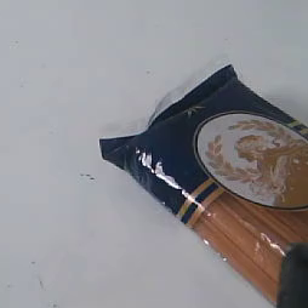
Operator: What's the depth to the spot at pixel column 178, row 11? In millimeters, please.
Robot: Approximately 439 millimeters.
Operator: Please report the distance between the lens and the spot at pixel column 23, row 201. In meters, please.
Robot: Approximately 0.318 meters.
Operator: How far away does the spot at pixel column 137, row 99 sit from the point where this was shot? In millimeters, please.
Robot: Approximately 370 millimeters.
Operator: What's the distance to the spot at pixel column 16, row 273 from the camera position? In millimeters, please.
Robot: Approximately 286 millimeters.
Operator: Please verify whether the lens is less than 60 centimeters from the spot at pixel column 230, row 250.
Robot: Yes.
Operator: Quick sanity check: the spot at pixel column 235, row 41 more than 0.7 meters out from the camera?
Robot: No.
